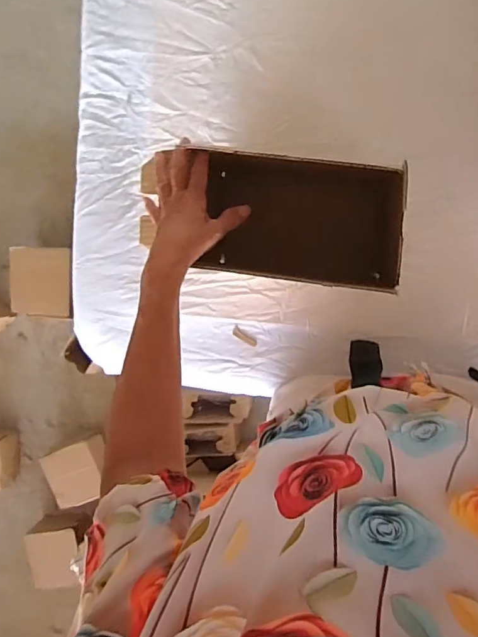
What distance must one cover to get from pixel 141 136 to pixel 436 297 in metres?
0.491

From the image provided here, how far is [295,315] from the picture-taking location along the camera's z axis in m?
0.681

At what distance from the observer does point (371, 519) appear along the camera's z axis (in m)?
0.239

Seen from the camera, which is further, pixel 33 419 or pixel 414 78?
pixel 33 419

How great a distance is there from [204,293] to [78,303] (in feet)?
0.708

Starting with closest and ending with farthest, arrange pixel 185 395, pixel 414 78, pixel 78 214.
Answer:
pixel 414 78 < pixel 78 214 < pixel 185 395

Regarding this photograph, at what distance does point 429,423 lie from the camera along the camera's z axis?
29.7cm

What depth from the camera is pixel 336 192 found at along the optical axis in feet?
2.064

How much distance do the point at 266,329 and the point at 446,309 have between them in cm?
25.3

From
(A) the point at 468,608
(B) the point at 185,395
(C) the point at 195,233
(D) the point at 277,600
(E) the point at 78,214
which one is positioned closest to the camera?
(A) the point at 468,608

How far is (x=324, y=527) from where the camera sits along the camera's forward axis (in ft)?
0.786

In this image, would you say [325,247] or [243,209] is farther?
[325,247]

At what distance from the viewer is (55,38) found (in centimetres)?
142.9

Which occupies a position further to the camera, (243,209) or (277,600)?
(243,209)

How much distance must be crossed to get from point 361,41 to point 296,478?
0.594 m

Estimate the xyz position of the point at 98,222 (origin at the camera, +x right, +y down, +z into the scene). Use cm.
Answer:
(-21.9, -15.0, 72.1)

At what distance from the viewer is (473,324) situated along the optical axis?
0.632 meters

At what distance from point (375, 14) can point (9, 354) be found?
1.389 meters

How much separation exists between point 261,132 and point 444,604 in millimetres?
612

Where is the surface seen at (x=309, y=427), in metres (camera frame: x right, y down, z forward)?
(0.051, 0.079, 0.335)

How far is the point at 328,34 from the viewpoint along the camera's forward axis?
0.630 m

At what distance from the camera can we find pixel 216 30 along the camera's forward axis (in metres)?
0.657

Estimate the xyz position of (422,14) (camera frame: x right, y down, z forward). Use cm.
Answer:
(23.7, -39.4, 58.8)
